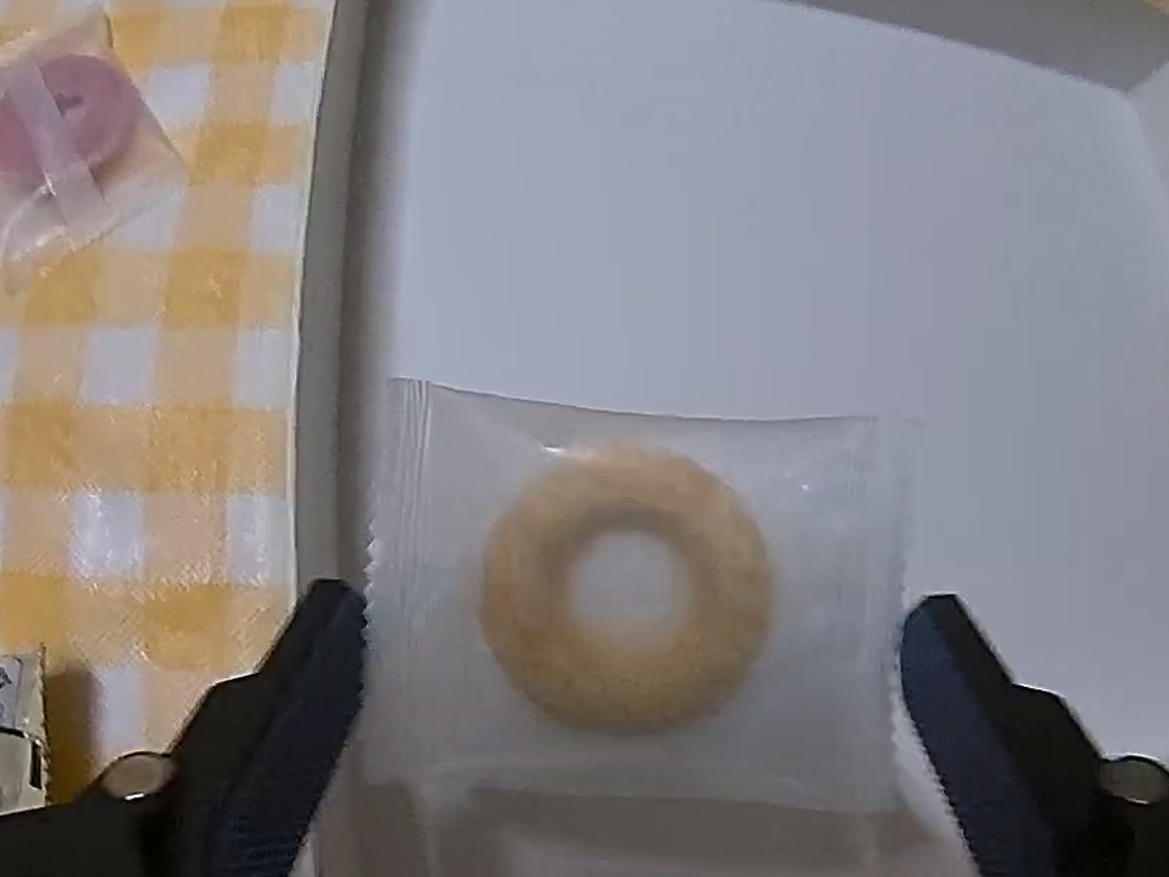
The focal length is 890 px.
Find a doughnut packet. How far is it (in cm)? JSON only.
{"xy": [620, 606], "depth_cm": 19.5}
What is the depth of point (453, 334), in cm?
20.7
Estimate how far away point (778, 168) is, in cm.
24.8
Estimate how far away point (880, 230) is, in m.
0.252
